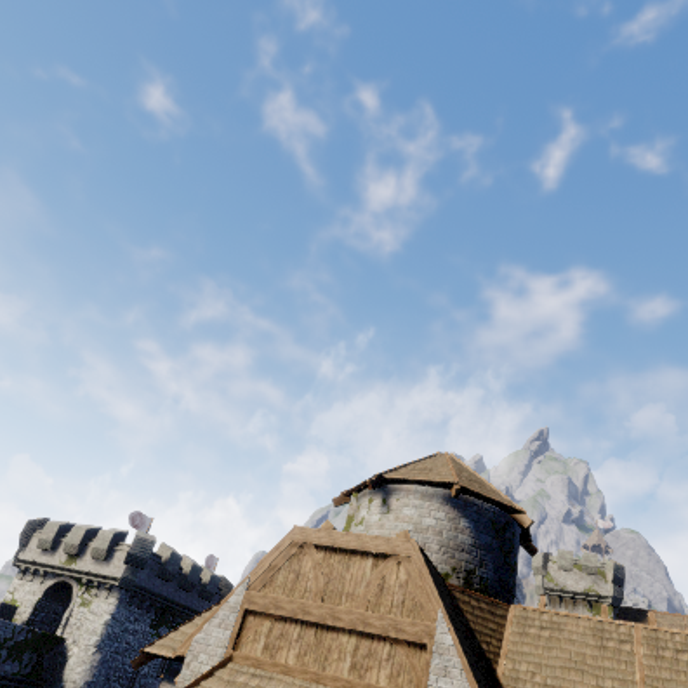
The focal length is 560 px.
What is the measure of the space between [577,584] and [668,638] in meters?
42.0

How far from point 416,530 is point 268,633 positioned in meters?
5.23

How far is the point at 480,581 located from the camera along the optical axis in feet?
47.8

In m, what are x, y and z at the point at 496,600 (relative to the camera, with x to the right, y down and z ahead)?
(4.08, 7.11, 14.15)

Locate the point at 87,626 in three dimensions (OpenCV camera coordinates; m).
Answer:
(-15.83, 18.16, 33.68)

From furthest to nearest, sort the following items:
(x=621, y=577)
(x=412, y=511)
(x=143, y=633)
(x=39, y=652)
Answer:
1. (x=621, y=577)
2. (x=143, y=633)
3. (x=39, y=652)
4. (x=412, y=511)

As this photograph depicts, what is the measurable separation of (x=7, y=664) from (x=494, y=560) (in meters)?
30.1

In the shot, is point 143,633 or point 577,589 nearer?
point 143,633

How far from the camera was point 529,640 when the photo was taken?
513 inches

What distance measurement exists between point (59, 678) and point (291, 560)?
94.7ft

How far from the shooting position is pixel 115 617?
33.8m

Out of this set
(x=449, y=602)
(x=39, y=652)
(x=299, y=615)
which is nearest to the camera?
(x=299, y=615)

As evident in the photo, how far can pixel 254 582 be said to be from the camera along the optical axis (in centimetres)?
1241

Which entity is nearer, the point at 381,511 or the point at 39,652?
the point at 381,511

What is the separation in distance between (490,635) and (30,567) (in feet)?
119

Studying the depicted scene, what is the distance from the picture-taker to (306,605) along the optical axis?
38.0 ft

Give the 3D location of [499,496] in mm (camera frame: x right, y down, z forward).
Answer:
(4791, 4966, 16488)

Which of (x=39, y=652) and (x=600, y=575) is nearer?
(x=39, y=652)

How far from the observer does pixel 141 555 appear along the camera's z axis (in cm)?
3510

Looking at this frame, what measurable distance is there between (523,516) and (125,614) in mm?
29499

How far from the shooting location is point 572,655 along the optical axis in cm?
1241

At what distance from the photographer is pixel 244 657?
447 inches

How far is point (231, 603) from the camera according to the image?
40.1 feet
